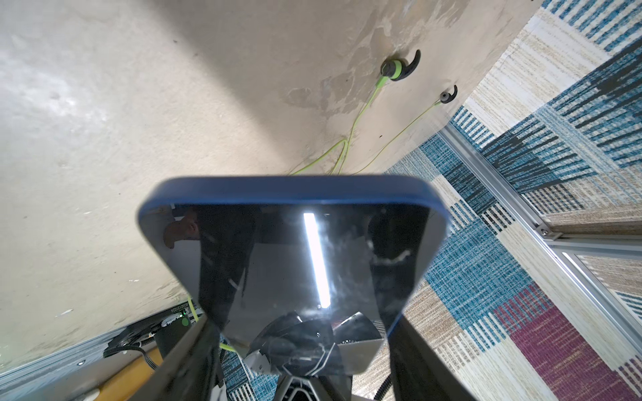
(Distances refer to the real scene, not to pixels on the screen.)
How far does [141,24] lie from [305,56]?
0.08 m

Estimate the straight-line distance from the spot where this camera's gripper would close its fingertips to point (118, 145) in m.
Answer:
0.11

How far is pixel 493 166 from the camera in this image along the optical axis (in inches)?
22.99

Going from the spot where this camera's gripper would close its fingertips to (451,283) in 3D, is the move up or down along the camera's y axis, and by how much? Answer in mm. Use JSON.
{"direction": "down", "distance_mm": 174}

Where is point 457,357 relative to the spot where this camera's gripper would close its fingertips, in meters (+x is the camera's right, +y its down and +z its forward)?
(0.377, 0.344, 0.483)

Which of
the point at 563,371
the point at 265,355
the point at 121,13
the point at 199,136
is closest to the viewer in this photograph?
the point at 121,13

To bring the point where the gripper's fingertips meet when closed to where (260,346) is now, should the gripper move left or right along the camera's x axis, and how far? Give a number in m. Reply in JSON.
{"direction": "left", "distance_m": 0.021}

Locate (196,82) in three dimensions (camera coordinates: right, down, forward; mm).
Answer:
(-51, -47, 100)

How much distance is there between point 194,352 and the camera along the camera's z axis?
75mm

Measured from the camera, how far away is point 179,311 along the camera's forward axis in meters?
0.43

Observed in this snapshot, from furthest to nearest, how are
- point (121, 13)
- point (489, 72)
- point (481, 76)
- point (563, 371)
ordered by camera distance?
point (563, 371) > point (489, 72) > point (481, 76) > point (121, 13)

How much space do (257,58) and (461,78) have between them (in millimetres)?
356

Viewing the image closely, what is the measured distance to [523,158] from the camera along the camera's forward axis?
495 mm

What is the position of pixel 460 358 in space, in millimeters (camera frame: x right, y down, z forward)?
(384, 395, 576)

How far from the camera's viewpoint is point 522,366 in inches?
21.42

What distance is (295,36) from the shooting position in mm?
112

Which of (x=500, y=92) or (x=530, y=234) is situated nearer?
(x=500, y=92)

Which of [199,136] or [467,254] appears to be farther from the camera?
[467,254]

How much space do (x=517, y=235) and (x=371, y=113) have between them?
60.5cm

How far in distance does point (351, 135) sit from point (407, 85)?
7.7cm

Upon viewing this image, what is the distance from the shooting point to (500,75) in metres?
0.42

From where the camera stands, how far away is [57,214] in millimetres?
110

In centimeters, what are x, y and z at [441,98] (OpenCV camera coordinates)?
(19.4, -13.4, 33.2)

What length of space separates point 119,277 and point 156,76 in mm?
192

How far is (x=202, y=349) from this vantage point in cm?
8.0

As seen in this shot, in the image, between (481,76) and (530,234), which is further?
(530,234)

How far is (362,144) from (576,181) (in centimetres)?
44.9
